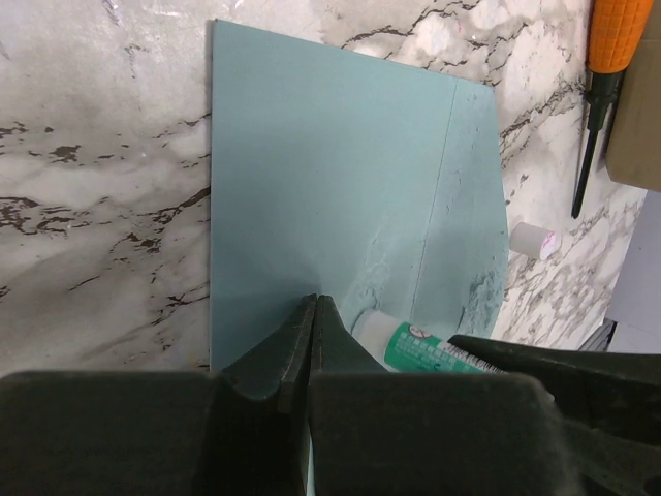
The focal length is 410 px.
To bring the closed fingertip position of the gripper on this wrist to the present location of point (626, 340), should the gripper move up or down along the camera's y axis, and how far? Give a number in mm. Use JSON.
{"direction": "down", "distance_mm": 115}

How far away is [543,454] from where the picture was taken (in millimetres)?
29

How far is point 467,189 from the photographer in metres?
0.20

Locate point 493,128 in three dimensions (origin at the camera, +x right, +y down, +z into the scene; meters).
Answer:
(0.080, -0.063, 0.202)

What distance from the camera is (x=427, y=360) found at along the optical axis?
0.15m

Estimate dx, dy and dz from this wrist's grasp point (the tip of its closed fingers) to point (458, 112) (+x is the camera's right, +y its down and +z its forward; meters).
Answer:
(0.062, -0.081, 0.029)

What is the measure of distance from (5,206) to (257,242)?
63mm

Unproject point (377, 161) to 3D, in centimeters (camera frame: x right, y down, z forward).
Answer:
(1.7, -3.5, 15.4)

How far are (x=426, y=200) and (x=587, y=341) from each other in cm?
51.6

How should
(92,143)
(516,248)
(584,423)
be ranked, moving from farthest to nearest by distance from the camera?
1. (516,248)
2. (584,423)
3. (92,143)

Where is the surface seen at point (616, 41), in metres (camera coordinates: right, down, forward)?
(0.163, -0.122, 0.232)

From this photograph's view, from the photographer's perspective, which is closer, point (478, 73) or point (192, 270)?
point (192, 270)

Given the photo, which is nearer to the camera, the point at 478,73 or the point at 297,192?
the point at 297,192

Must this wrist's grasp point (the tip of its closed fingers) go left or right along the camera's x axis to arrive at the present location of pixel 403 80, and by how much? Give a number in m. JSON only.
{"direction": "right", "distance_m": 0.032}

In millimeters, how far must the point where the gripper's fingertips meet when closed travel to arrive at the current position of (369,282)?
33

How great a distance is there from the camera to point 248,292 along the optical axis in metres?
0.13

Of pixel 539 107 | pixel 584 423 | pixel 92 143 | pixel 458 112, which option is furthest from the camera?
pixel 539 107

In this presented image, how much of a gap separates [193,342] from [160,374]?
98 millimetres

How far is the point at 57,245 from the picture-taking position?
92 millimetres

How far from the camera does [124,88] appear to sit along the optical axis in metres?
0.09

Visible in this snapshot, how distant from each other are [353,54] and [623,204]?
44.1 centimetres

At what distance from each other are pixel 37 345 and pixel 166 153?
0.183ft

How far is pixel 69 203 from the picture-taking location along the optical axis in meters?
0.09

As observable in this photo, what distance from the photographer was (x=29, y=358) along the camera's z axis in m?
0.10

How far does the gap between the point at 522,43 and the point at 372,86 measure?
0.11 metres

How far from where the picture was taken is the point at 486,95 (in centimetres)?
18.9

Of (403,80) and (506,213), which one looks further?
(506,213)
